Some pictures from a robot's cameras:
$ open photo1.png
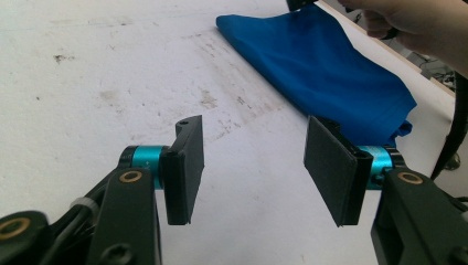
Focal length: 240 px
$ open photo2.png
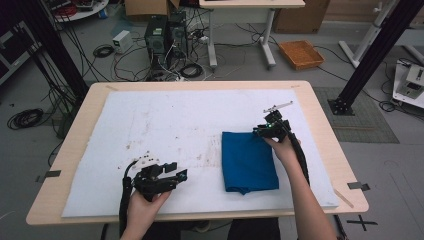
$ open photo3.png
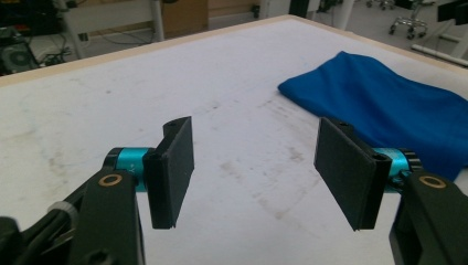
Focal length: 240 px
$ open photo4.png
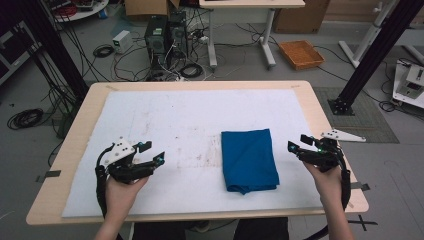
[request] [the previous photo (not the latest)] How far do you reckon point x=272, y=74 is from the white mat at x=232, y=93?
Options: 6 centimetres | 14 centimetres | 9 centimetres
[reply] 9 centimetres
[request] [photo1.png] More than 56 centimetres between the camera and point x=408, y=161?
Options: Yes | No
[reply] No
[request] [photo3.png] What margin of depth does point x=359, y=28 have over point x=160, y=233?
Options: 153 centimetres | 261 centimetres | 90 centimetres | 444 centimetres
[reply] 261 centimetres
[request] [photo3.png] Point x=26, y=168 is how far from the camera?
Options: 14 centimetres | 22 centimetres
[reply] 22 centimetres
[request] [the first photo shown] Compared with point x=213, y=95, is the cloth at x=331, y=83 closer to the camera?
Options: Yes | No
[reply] No
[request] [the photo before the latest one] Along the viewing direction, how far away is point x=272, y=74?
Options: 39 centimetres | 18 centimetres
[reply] 39 centimetres
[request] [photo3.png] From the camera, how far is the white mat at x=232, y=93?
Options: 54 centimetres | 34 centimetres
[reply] 34 centimetres
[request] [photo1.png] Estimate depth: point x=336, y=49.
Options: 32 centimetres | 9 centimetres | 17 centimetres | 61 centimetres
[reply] 32 centimetres
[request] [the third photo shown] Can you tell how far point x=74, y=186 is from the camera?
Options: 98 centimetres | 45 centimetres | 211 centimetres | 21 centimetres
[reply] 21 centimetres
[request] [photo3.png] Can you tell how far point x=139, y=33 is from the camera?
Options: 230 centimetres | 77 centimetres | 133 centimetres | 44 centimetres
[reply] 230 centimetres
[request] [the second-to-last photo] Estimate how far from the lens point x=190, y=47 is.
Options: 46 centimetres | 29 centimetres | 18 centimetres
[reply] 46 centimetres
